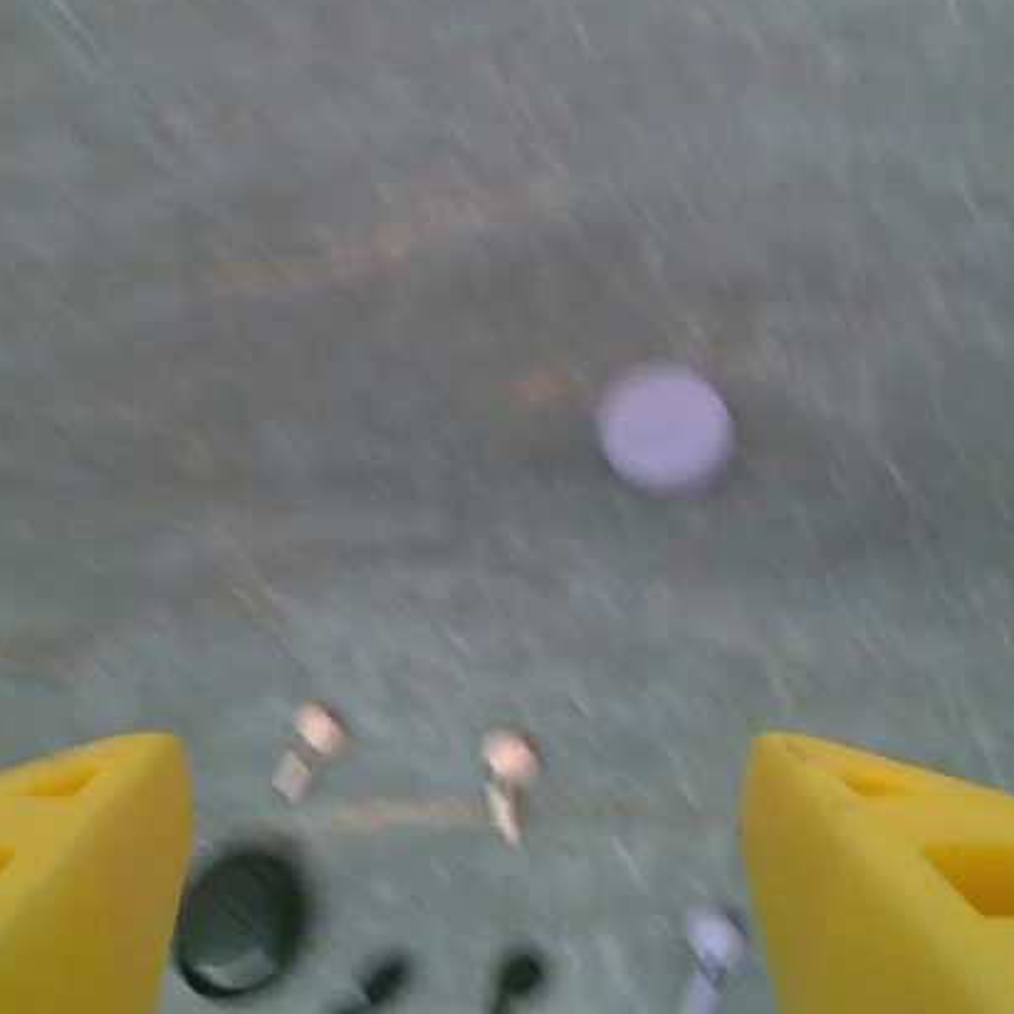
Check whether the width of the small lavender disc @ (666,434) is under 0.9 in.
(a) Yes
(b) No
b

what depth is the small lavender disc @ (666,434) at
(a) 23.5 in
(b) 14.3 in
b

